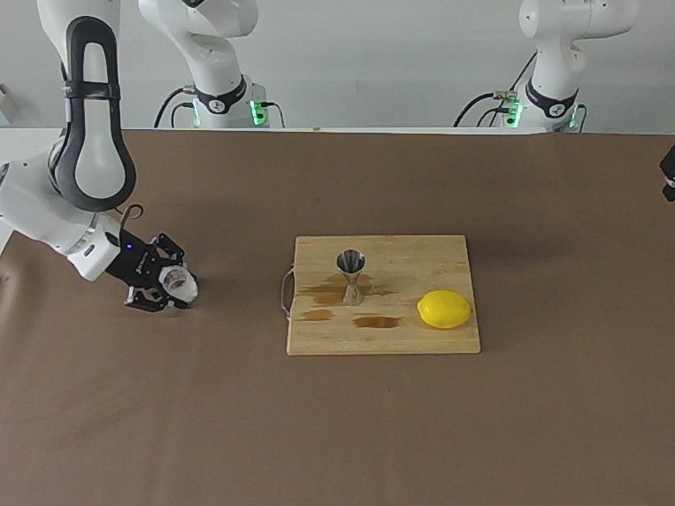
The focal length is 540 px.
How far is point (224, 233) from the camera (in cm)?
107.9
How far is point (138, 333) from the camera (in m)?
0.946
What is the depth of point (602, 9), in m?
1.105
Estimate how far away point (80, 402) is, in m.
0.877
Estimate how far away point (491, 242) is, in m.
1.074
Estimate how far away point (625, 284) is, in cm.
101.6
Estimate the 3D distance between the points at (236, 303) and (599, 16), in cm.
92.1
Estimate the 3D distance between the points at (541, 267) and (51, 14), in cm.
89.1
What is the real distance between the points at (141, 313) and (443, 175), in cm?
65.9
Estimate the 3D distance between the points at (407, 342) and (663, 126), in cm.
168.7
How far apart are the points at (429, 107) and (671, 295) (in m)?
1.214
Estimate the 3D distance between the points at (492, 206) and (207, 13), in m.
0.694
